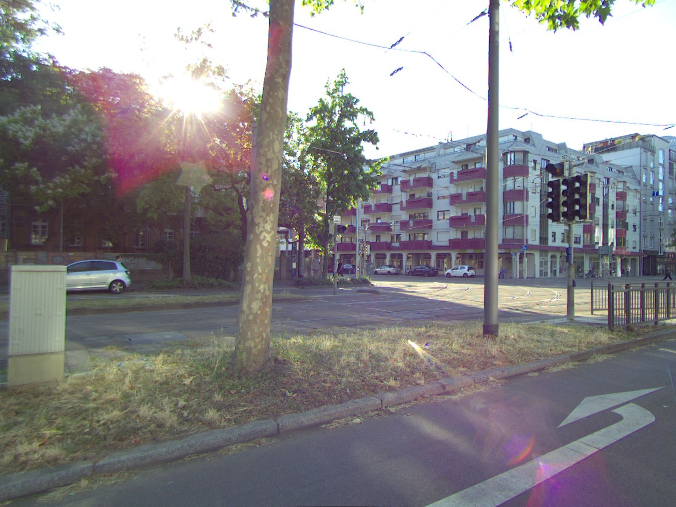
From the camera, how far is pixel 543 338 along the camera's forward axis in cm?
689

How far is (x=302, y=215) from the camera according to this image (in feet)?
91.2

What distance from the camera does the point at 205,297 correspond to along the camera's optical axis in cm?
1426

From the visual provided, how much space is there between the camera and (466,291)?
20.7 meters

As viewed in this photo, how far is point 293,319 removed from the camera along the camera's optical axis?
10.7 m

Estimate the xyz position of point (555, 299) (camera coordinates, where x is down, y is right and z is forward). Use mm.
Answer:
(1814, 8945, 17008)

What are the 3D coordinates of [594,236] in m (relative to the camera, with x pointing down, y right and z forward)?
(-2.39, 37.92, 61.13)

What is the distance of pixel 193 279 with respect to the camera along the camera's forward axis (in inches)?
875

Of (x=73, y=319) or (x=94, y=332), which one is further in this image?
(x=73, y=319)

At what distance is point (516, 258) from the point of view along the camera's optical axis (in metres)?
53.5

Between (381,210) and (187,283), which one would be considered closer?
(187,283)

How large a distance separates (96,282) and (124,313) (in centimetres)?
935

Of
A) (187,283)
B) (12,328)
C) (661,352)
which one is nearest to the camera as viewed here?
(12,328)

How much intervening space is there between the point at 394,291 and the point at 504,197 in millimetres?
34447

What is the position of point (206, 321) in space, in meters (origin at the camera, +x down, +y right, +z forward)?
(1.59, -3.21, 10.20)

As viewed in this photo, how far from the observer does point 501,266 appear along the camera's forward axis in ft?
163

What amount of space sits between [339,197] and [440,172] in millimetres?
33984

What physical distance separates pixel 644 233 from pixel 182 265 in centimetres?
7991

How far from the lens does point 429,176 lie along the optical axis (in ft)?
189

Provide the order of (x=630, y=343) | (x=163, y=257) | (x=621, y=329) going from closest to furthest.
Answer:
(x=630, y=343) → (x=621, y=329) → (x=163, y=257)

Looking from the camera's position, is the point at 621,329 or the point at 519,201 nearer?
the point at 621,329

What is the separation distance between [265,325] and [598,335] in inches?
267

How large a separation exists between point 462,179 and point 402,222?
32.9 feet
